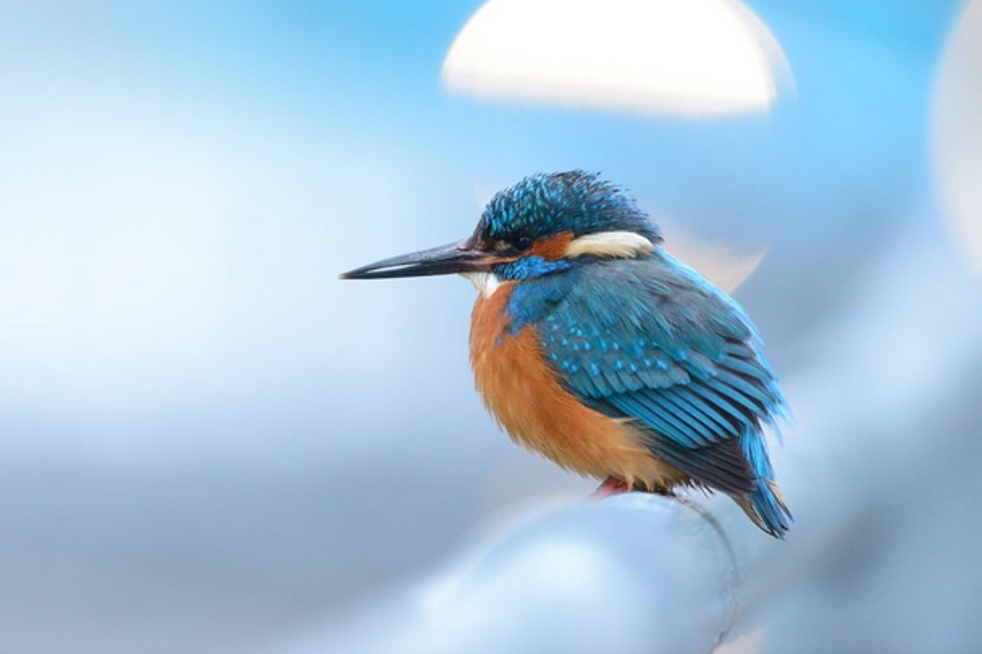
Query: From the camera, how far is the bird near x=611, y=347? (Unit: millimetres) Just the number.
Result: 491
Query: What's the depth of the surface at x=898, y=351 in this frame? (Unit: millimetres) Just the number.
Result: 617
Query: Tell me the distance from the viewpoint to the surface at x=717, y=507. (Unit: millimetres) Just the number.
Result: 473
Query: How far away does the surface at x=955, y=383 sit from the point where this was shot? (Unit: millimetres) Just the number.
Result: 630
